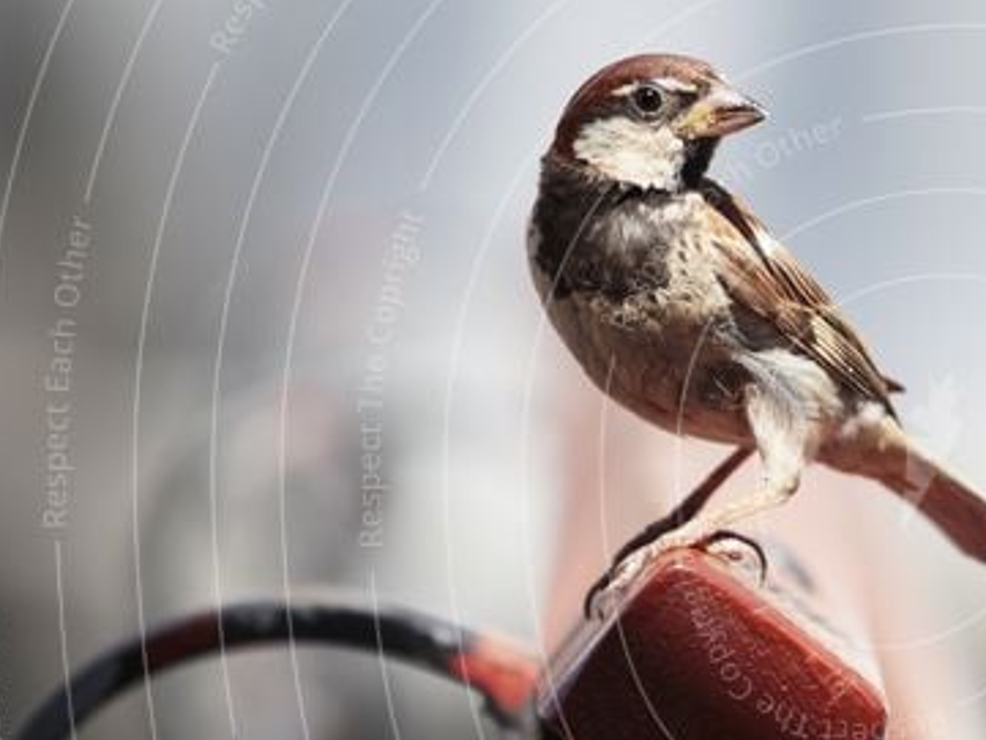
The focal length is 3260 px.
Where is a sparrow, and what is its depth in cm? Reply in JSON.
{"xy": [714, 315], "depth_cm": 63.4}
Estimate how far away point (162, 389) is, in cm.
79.7
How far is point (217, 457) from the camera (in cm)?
79.6
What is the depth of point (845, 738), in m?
0.54
